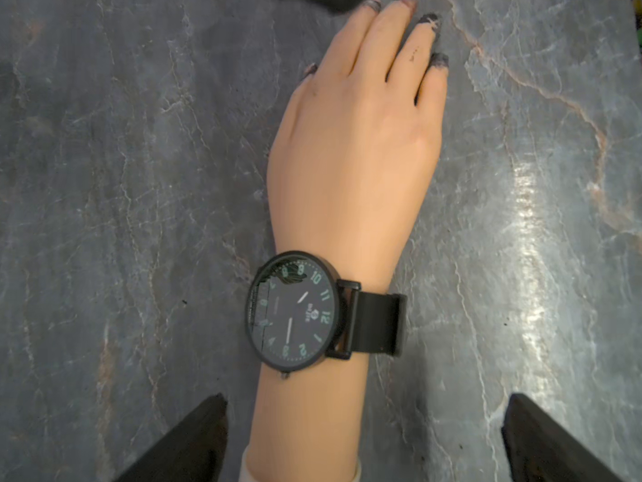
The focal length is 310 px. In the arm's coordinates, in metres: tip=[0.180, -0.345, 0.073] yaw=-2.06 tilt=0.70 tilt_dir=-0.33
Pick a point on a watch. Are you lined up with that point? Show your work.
Watch: at (312, 317)
Spot straight below the gripper: (376, 374)
Gap right in the picture ≈ -0.019 m
Gap up in the picture ≈ 0.026 m
Picture right, in the arm's axes = (cos(yaw), sin(yaw)) = (cos(-2.06), sin(-2.06)) = (-0.470, -0.883)
Picture up, in the arm's axes = (-sin(yaw), cos(yaw)) = (0.883, -0.470)
Move = gap right · picture right + gap up · picture up = -0.019 · (-0.470, -0.883) + 0.026 · (0.883, -0.470) = (0.032, 0.005) m
Goal = tip + move = (0.180, -0.345) + (0.032, 0.005) = (0.212, -0.340) m
Distance to move = √(0.032² + 0.005²) = 0.032 m
Lined up (within 0.02 m)? 0.032 ≥ 0.02, so no
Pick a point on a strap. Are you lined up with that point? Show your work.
Strap: at (378, 309)
Spot straight below the gripper: (376, 374)
Gap right in the picture ≈ 0.005 m
Gap up in the picture ≈ 0.029 m
Picture right, in the arm's axes = (cos(yaw), sin(yaw)) = (cos(-2.06), sin(-2.06)) = (-0.470, -0.883)
Picture up, in the arm's axes = (-sin(yaw), cos(yaw)) = (0.883, -0.470)
Move = gap right · picture right + gap up · picture up = 0.005 · (-0.470, -0.883) + 0.029 · (0.883, -0.470) = (0.023, -0.018) m
Goal = tip + move = (0.180, -0.345) + (0.023, -0.018) = (0.203, -0.363) m
Distance to move = √(0.023² + (-0.018)²) = 0.029 m
Lined up (within 0.02 m)? 0.029 ≥ 0.02, so no
